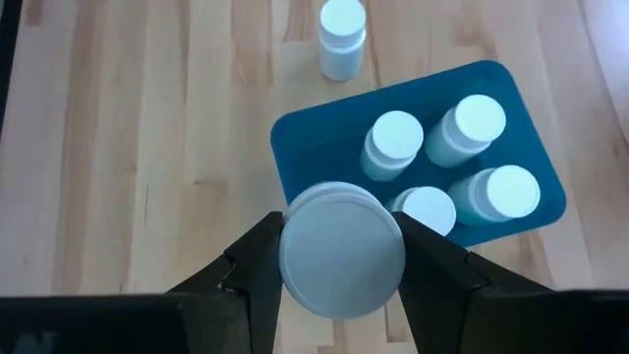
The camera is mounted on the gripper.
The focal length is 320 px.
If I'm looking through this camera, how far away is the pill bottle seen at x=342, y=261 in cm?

Approximately 8.8 centimeters.

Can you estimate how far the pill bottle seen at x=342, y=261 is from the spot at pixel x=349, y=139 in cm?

Approximately 22.0 centimeters.

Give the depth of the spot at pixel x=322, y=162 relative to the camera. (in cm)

Approximately 29.6 centimeters.

